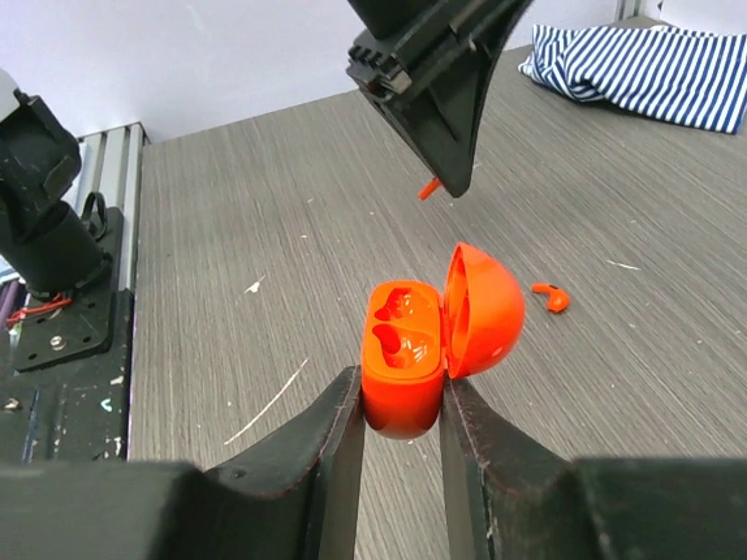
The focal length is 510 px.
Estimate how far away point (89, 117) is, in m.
0.64
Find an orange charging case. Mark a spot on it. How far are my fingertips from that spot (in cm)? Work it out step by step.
Where the fingertips would meet: pixel (402, 379), depth: about 14.9 cm
Orange charging case: pixel (423, 332), depth: about 12.9 cm
Ahead = object depth - fingertip depth = 12.9 - 14.9 = -2.0 cm
Right of the fingertips: about 0.6 cm
Down from the fingertips: about -1.4 cm
Total distance = sqrt(ahead^2 + right^2 + down^2) = sqrt((-2.0)^2 + 0.6^2 + (-1.4)^2) = 2.5 cm
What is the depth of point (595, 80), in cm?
52.4
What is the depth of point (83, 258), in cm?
41.7
